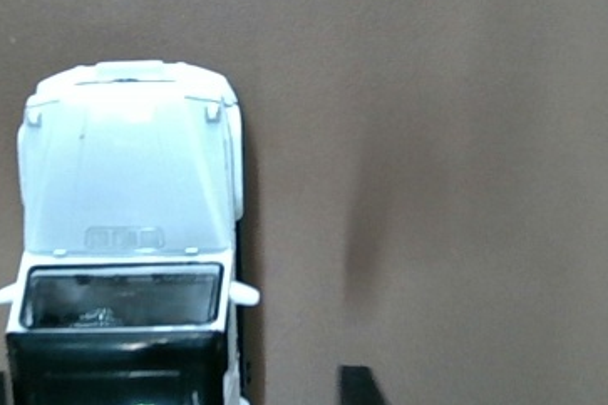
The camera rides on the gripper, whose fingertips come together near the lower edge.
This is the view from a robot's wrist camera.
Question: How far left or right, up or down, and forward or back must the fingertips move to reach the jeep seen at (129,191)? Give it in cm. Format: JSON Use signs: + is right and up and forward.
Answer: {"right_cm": -0.8, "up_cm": 5.4, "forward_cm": -2.0}

